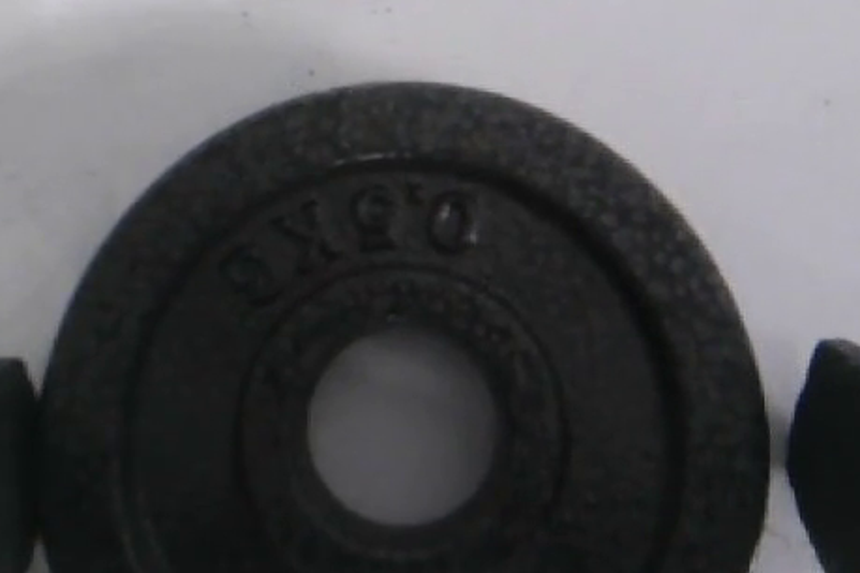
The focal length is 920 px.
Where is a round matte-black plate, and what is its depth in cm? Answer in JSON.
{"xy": [351, 212], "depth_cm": 11.1}
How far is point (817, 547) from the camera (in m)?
0.115
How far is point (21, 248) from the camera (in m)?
0.122
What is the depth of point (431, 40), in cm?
12.7
